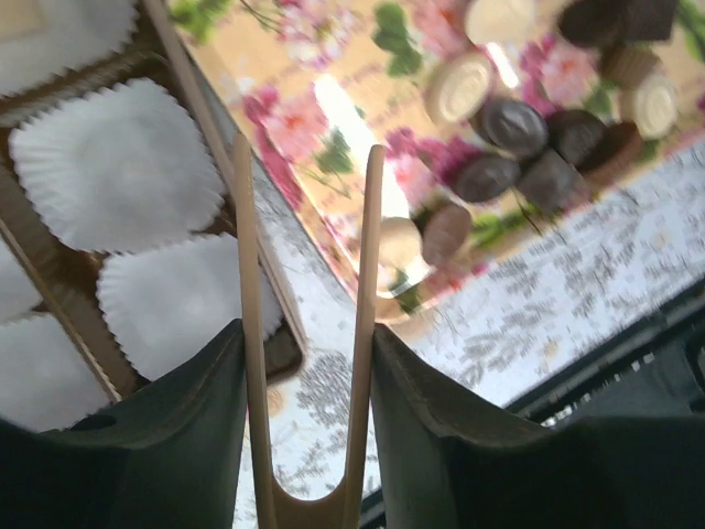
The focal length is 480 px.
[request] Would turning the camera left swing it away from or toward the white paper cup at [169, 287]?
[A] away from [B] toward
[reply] B
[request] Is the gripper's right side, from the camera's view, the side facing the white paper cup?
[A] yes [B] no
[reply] B
